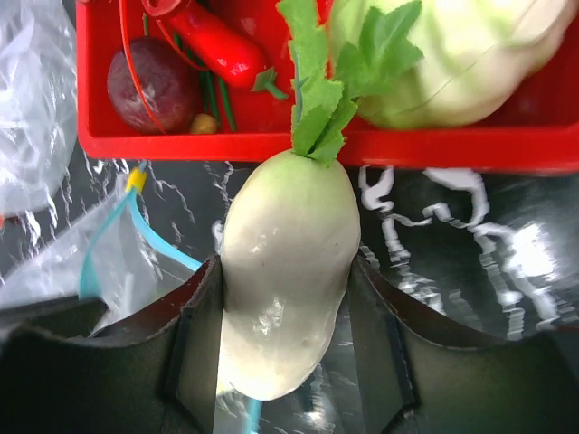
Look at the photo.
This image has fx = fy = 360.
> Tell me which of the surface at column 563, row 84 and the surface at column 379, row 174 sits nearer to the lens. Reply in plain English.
Pretty sure it's the surface at column 563, row 84.
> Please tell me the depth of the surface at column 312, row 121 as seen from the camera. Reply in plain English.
Roughly 121 mm.
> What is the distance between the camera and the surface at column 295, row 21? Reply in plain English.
Looks like 113 mm.
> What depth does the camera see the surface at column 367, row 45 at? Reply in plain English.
It's roughly 118 mm from the lens.
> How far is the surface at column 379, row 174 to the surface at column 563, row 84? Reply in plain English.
Best guess: 103 mm.
